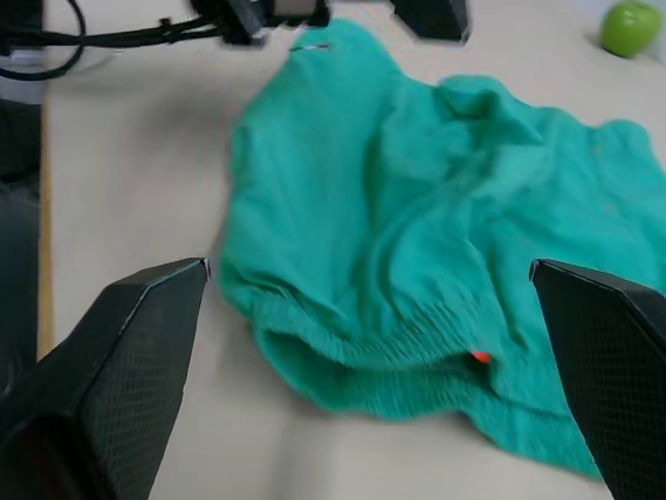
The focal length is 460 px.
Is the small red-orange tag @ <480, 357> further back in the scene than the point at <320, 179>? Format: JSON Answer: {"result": false}
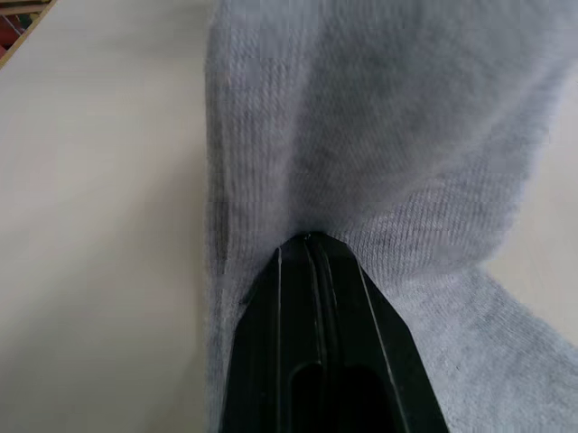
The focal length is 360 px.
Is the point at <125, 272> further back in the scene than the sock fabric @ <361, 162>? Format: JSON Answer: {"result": true}
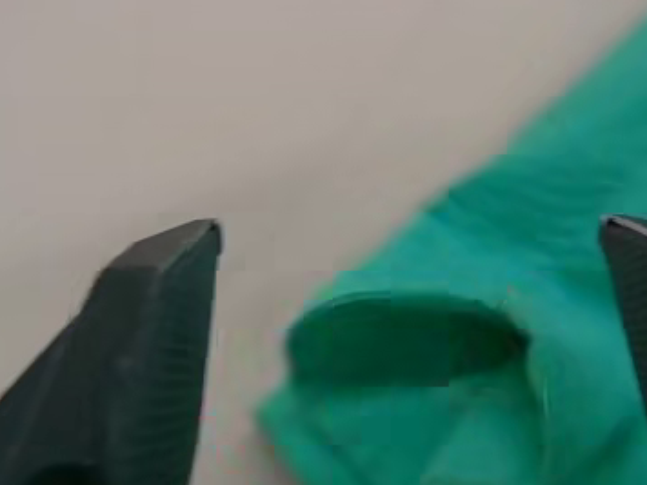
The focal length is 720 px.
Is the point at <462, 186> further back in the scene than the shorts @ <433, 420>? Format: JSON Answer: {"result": true}
